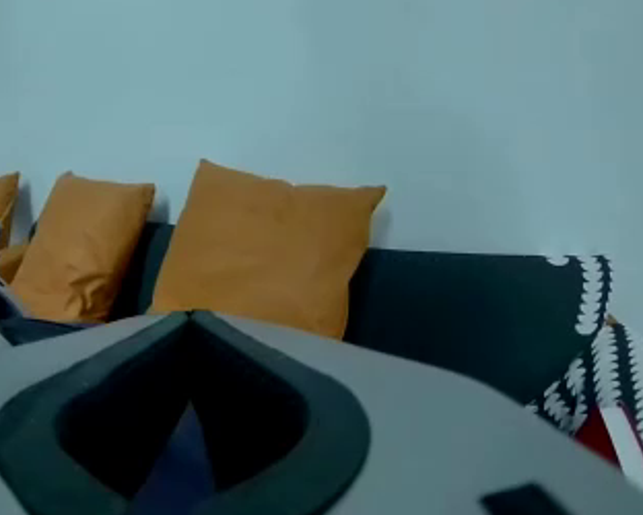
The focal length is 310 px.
Work out how far point (170, 143) is from the camera's viewpoint.
Options: 51.0 in | 26.0 in
Answer:
26.0 in
From point (161, 209), how far is point (145, 244)?
Options: 8.3 in | 4.2 in
Answer:
4.2 in
At what distance from the camera does point (161, 209) appear?
Options: 29.6 in | 12.2 in | 19.0 in
Answer:
29.6 in
How far is point (13, 262) from where the picture was taken?
Options: 16.9 in | 28.8 in
Answer:
28.8 in
Depth estimate for point (314, 204), please.
Options: 67.7 in | 21.4 in | 38.0 in
Answer:
21.4 in
Depth estimate for point (450, 291), please.
Options: 25.4 in | 12.2 in | 5.9 in
Answer:
25.4 in
